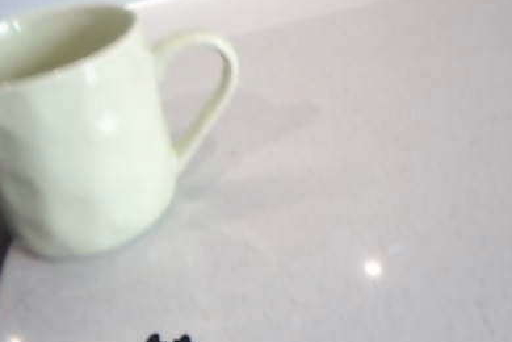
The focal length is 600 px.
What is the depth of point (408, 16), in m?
0.438
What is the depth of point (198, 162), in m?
0.317
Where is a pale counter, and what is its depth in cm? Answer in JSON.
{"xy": [431, 145], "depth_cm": 29.3}
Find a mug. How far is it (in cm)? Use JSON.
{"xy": [70, 124], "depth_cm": 22.7}
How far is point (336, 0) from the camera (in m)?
0.492
